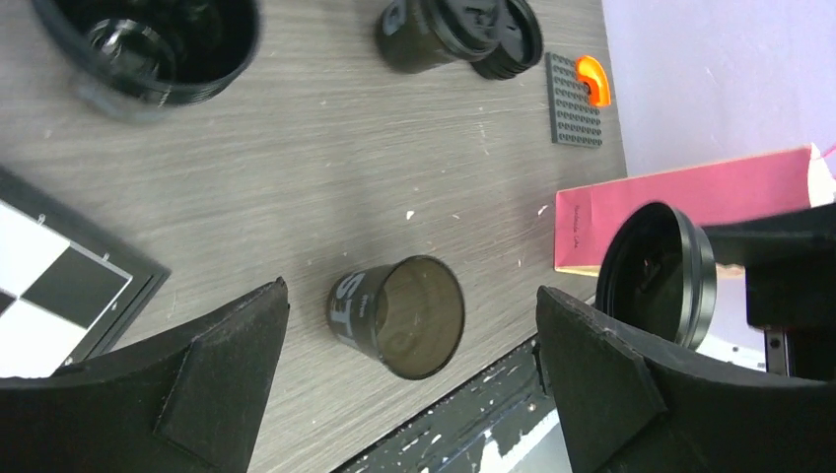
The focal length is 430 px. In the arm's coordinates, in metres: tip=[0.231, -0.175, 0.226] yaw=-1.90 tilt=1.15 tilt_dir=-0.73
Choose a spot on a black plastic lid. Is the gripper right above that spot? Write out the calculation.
Black plastic lid: at (657, 280)
Spot straight below the gripper: (226, 291)
Gap right in the picture ≈ 0.138 m
Gap up in the picture ≈ 0.006 m
Picture right, in the arm's axes = (cos(yaw), sin(yaw)) = (cos(-1.90), sin(-1.90)) = (-0.323, -0.946)
Picture up, in the arm's axes = (-sin(yaw), cos(yaw)) = (0.946, -0.323)
Move = gap right · picture right + gap up · picture up = 0.138 · (-0.323, -0.946) + 0.006 · (0.946, -0.323) = (-0.039, -0.132) m
Goal = tip + move = (0.231, -0.175) + (-0.039, -0.132) = (0.192, -0.307) m
Distance to move = √((-0.039)² + (-0.132)²) = 0.138 m
Lined up (within 0.02 m)? 0.138 ≥ 0.02, so no
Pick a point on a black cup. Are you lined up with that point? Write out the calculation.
Black cup: at (395, 303)
Spot straight below the gripper: (226, 291)
Gap right in the picture ≈ 0.136 m
Gap up in the picture ≈ -0.009 m
Picture right, in the arm's axes = (cos(yaw), sin(yaw)) = (cos(-1.90), sin(-1.90)) = (-0.323, -0.946)
Picture up, in the arm's axes = (-sin(yaw), cos(yaw)) = (0.946, -0.323)
Move = gap right · picture right + gap up · picture up = 0.136 · (-0.323, -0.946) + (-0.009) · (0.946, -0.323) = (-0.052, -0.126) m
Goal = tip + move = (0.231, -0.175) + (-0.052, -0.126) = (0.179, -0.301) m
Distance to move = √((-0.052)² + (-0.126)²) = 0.136 m
Lined up (within 0.02 m)? 0.136 ≥ 0.02, so no
